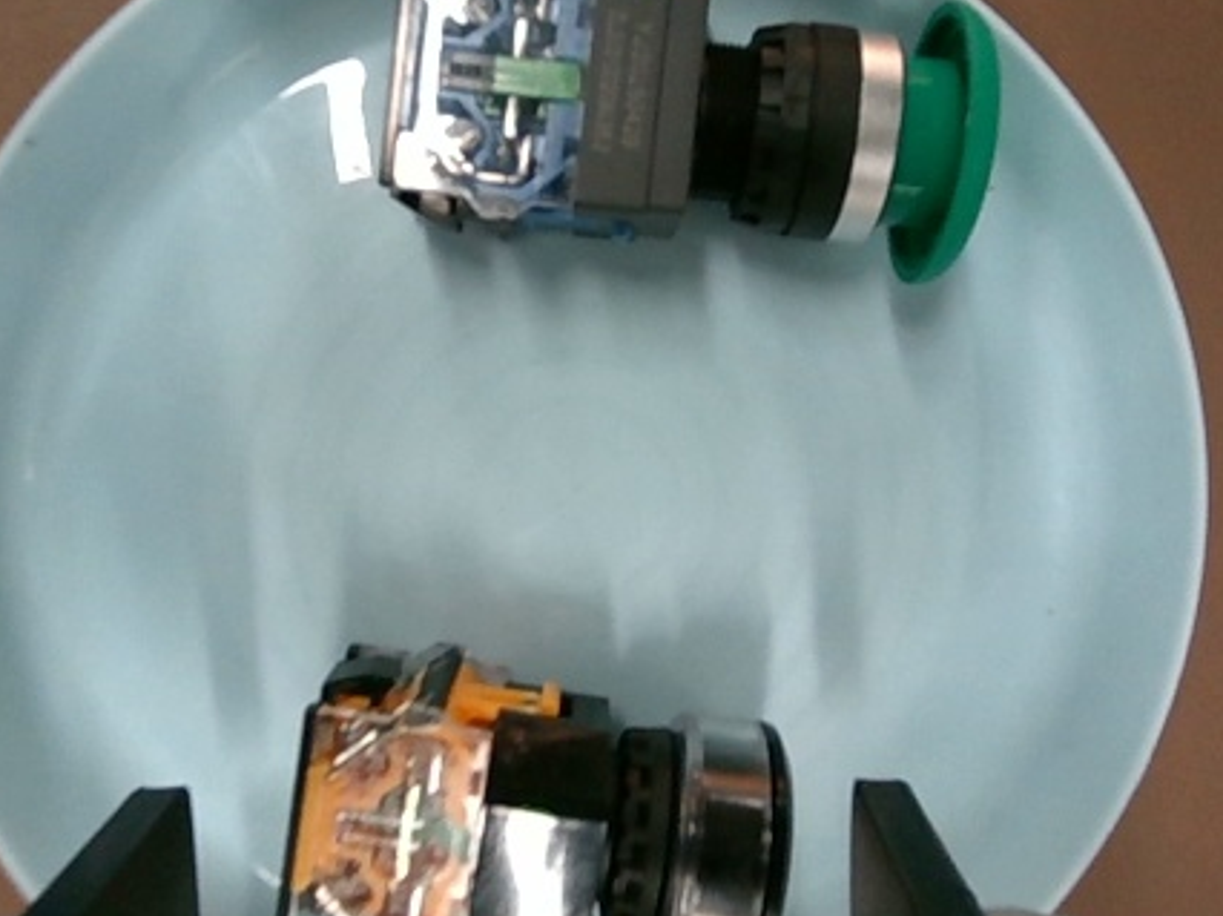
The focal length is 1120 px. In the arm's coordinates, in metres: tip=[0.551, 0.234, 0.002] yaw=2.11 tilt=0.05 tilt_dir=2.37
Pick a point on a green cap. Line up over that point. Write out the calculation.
Green cap: pixel (943, 145)
Going straight down, the gripper lands at: (528, 805)
Offset right in the image ≈ 0.055 m
Offset up in the image ≈ 0.093 m
Image right, in the arm's axes = (cos(yaw), sin(yaw)) = (cos(2.11), sin(2.11)) = (-0.513, 0.858)
Image up, in the arm's axes = (-sin(yaw), cos(yaw)) = (-0.858, -0.513)
Move = offset right · image right + offset up · image up = 0.055 · (-0.513, 0.858) + 0.093 · (-0.858, -0.513) = (-0.108, -0.001) m
Goal = tip + move = (0.551, 0.234) + (-0.108, -0.001) = (0.443, 0.233) m
Length of the move = √((-0.108)² + (-0.001)²) = 0.108 m
Already lined up (within 0.02 m)? 0.108 ≥ 0.02, so no
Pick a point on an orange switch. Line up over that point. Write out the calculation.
Orange switch: pixel (503, 819)
Going straight down, the gripper lands at: (528, 805)
Offset right in the image ≈ -0.002 m
Offset up in the image ≈ 0.008 m
Image right, in the arm's axes = (cos(yaw), sin(yaw)) = (cos(2.11), sin(2.11)) = (-0.513, 0.858)
Image up, in the arm's axes = (-sin(yaw), cos(yaw)) = (-0.858, -0.513)
Move = offset right · image right + offset up · image up = -0.002 · (-0.513, 0.858) + 0.008 · (-0.858, -0.513) = (-0.006, -0.006) m
Goal = tip + move = (0.551, 0.234) + (-0.006, -0.006) = (0.545, 0.228) m
Length of the move = √((-0.006)² + (-0.006)²) = 0.008 m
Already lined up (within 0.02 m)? 0.008 < 0.02, so yes
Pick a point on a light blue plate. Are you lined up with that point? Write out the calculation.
Light blue plate: pixel (532, 460)
Going straight down, the gripper lands at: (528, 805)
Offset right in the image ≈ 0.002 m
Offset up in the image ≈ 0.050 m
Image right, in the arm's axes = (cos(yaw), sin(yaw)) = (cos(2.11), sin(2.11)) = (-0.513, 0.858)
Image up, in the arm's axes = (-sin(yaw), cos(yaw)) = (-0.858, -0.513)
Move = offset right · image right + offset up · image up = 0.002 · (-0.513, 0.858) + 0.050 · (-0.858, -0.513) = (-0.044, -0.024) m
Goal = tip + move = (0.551, 0.234) + (-0.044, -0.024) = (0.507, 0.210) m
Length of the move = √((-0.044)² + (-0.024)²) = 0.050 m
Lined up (within 0.02 m)? 0.050 ≥ 0.02, so no
